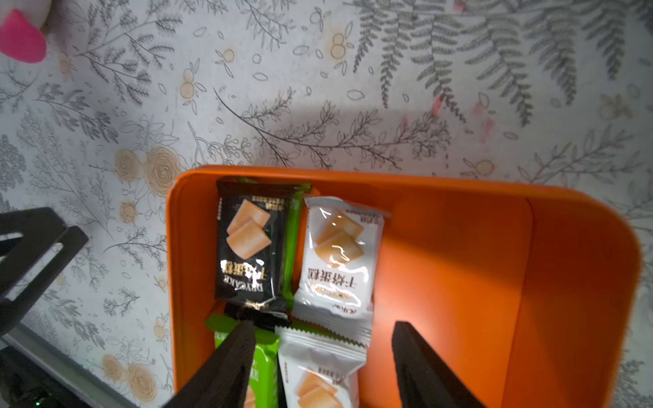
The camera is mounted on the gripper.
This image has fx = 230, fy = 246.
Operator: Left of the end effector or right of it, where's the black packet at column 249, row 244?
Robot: left
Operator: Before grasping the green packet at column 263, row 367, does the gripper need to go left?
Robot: Yep
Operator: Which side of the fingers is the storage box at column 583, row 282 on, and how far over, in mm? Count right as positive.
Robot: 96
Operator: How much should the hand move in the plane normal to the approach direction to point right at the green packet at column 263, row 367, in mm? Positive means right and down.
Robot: -37, 56
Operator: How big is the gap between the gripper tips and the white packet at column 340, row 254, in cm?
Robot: 4.5
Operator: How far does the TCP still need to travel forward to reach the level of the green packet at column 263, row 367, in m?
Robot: 0.019
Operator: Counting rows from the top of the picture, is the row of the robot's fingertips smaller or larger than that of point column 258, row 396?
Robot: Smaller
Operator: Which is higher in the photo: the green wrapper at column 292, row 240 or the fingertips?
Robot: The green wrapper at column 292, row 240
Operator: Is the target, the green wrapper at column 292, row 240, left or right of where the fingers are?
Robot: left
